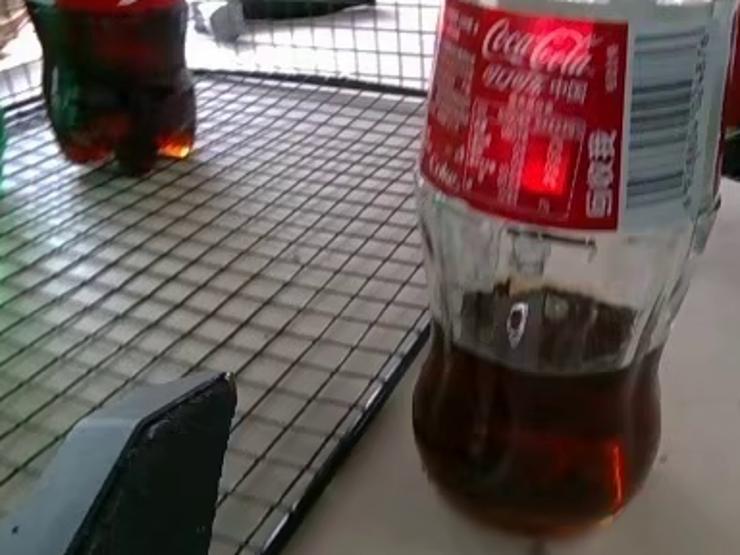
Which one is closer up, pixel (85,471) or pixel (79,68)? Pixel (85,471)
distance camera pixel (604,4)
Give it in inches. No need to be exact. 5 in
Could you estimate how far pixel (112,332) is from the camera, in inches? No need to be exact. 9 in
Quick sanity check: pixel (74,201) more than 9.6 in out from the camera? Yes
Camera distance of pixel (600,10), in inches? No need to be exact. 5 in
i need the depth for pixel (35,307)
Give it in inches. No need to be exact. 10 in
